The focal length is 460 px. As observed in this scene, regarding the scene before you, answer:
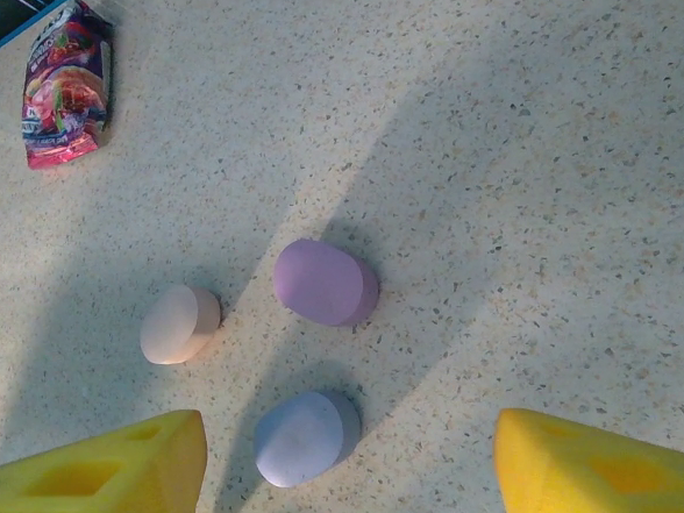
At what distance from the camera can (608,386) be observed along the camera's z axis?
18.8 cm

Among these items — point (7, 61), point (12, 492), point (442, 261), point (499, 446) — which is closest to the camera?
point (12, 492)

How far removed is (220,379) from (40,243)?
279 millimetres

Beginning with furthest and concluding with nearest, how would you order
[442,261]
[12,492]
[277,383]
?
1. [277,383]
2. [442,261]
3. [12,492]

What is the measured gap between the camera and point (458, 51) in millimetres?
251

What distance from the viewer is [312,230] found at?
11.01 inches

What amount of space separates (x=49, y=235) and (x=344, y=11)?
34.7 cm

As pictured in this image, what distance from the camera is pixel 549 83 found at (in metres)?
0.223

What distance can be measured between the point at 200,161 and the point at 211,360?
0.486 feet

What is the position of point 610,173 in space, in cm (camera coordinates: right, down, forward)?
(12.0, -3.7, 20.2)

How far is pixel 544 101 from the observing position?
22.3 centimetres

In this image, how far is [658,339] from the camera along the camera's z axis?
182mm

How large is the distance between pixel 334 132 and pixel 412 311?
0.123 m

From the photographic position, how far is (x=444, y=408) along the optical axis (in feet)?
0.721

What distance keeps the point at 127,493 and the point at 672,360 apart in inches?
7.85

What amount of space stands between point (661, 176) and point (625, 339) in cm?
7.1

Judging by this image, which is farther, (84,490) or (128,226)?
(128,226)

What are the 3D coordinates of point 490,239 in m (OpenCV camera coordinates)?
(0.073, -0.009, 0.224)

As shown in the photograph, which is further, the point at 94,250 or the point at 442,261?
the point at 94,250

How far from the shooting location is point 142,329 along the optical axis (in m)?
0.305

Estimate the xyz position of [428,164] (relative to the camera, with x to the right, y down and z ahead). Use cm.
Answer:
(4.7, -5.0, 24.8)

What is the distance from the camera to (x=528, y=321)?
0.683 ft
